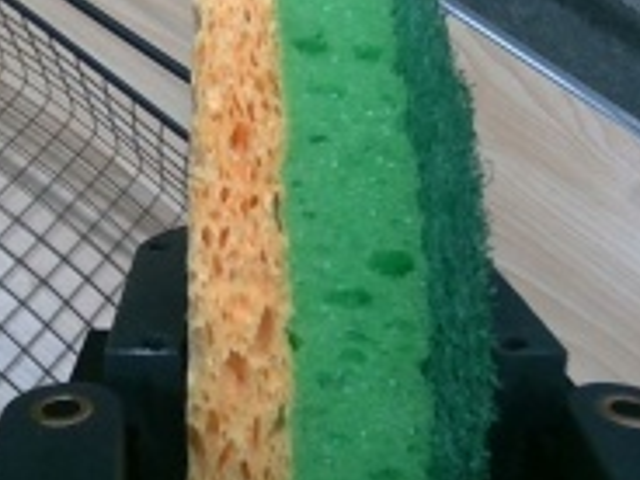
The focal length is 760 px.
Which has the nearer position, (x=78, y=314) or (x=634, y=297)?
(x=78, y=314)

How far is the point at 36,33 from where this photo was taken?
0.343 m

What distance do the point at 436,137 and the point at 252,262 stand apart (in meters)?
0.020

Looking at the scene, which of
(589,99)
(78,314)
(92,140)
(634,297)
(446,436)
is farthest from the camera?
(589,99)

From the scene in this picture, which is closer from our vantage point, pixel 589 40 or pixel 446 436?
pixel 446 436

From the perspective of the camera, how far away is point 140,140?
334mm

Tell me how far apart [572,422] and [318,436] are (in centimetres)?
2.7

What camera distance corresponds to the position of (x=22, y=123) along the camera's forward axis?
32.2 centimetres

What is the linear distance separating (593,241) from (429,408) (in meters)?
0.336

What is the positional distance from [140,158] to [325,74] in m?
0.272

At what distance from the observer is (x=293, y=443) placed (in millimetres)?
62

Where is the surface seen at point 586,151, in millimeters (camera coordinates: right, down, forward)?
(133, -45, 399)

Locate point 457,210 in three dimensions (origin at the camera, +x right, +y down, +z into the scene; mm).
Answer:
(12, -3, 68)

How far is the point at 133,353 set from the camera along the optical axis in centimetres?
7.5

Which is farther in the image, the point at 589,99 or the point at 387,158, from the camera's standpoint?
the point at 589,99

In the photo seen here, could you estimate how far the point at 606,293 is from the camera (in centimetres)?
36.7

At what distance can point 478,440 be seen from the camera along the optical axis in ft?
0.214

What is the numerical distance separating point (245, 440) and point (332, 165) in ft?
0.082

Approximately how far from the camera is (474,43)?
0.408m

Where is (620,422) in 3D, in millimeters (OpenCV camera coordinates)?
(28, 17, 75)

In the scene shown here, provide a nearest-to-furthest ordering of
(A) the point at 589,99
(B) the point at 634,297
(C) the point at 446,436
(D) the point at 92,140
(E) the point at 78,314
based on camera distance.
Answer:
1. (C) the point at 446,436
2. (E) the point at 78,314
3. (D) the point at 92,140
4. (B) the point at 634,297
5. (A) the point at 589,99

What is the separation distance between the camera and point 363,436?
0.062 m
